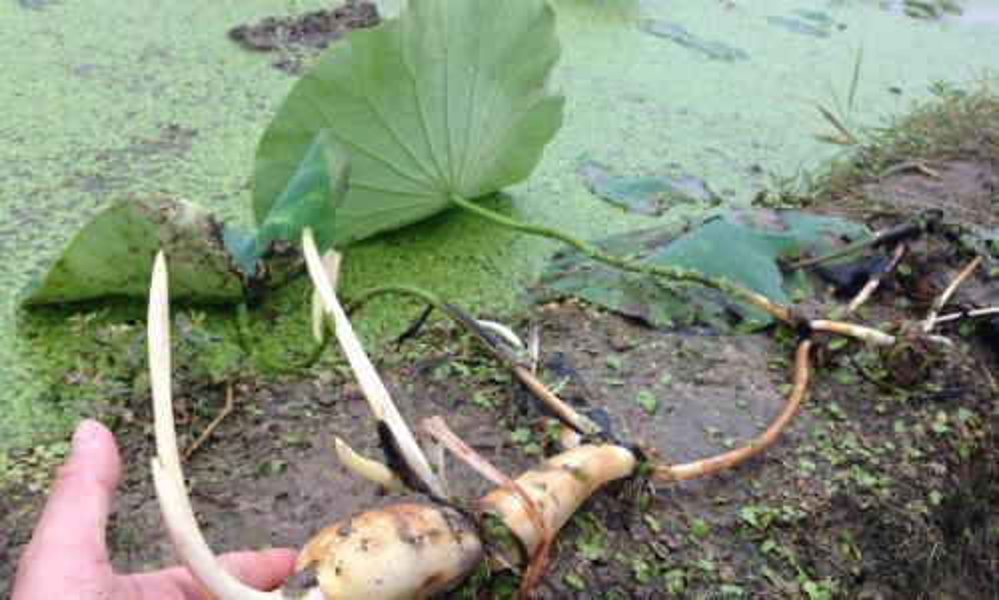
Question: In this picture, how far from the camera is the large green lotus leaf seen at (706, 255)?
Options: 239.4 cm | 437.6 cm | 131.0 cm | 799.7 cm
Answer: 131.0 cm

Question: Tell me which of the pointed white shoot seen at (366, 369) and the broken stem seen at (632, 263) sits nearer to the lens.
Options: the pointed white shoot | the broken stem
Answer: the pointed white shoot

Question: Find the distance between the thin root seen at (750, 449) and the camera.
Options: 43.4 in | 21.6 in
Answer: 43.4 in

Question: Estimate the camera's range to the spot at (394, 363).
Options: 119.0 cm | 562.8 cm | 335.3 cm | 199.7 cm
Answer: 119.0 cm

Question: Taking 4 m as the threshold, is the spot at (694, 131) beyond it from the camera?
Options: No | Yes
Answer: No

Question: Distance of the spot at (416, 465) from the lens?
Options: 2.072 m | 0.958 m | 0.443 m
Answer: 0.958 m

